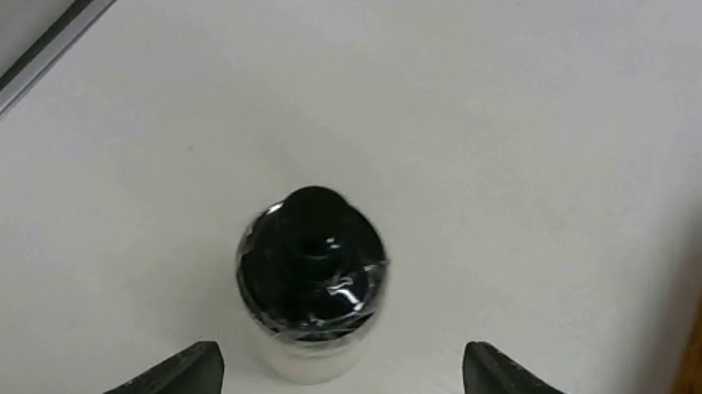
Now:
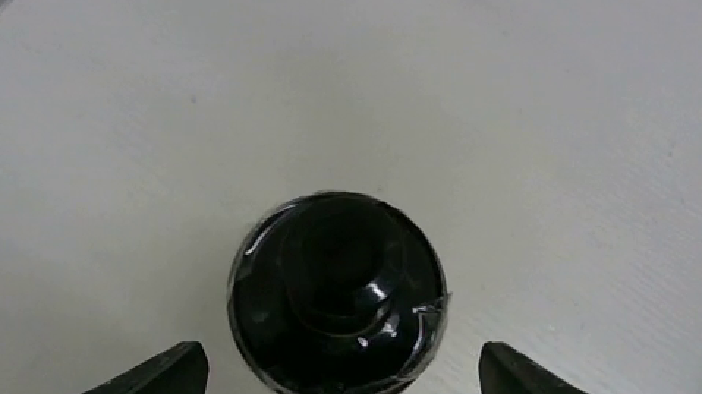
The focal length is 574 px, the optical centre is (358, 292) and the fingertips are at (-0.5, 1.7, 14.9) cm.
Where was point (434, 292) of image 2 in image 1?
[378, 257]
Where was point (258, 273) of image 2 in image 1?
[258, 247]
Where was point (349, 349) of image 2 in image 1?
[322, 293]
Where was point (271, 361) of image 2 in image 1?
[269, 305]
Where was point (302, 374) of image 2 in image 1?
[290, 313]
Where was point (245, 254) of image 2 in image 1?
[248, 235]
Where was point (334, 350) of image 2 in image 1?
[312, 294]
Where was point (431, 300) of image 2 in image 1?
[376, 262]
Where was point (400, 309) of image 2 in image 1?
[356, 269]
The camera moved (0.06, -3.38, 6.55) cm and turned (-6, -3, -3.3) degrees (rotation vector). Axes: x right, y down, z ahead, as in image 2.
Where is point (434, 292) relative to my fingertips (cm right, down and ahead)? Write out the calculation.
Match in image 1: (378, 257)
Lens distortion: small
Without the rotation = (378, 257) rotated by (6, 3, 3.3) degrees = (412, 198)
Parallax in y = 198 − 292 = -94 px
Pixels from centre = 198 − 292 = -94 px
Depth = (focal length × move down − pixels from centre × move ahead) / parallax = (574 × (-3.38) − (-94) × 6.55) / (-94) = (-1940.12 − (-615.7)) / (-94) = -1324.42 / (-94) = 14.1 cm
Right of the camera = (x − centre x) × depth / focal length = (434 − 358) × 14.1 / 574 = 1.9 cm
Down from the camera = (y − centre y) × depth / focal length = (292 − 292) × 14.1 / 574 = 0.0 cm
From the fingertips = (right, down, depth) − fingertips = (1.9, 0.0, 14.1) − (-0.5, 1.7, 14.9) = (2.4, -1.7, -0.8) cm
Between the fingers? maybe
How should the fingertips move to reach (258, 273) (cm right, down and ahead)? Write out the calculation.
Match in image 1: (258, 247)
Lens distortion: small
Without the rotation = (258, 247) rotated by (6, 3, 3.3) degrees = (292, 182)
Parallax in y = 182 − 273 = -91 px
Pixels from centre = 182 − 292 = -110 px
Depth = (focal length × move down − pixels from centre × move ahead) / parallax = (574 × (-3.38) − (-110) × 6.55) / (-91) = (-1940.12 − (-720.5)) / (-91) = -1219.62 / (-91) = 13.4 cm
Right of the camera = (x − centre x) × depth / focal length = (258 − 358) × 13.4 / 574 = -2.3 cm
Down from the camera = (y − centre y) × depth / focal length = (273 − 292) × 13.4 / 574 = -0.4 cm
From the fingertips = (right, down, depth) − fingertips = (-2.3, -0.4, 13.4) − (-0.5, 1.7, 14.9) = (-1.8, -2.1, -1.5) cm
Between the fingers? no
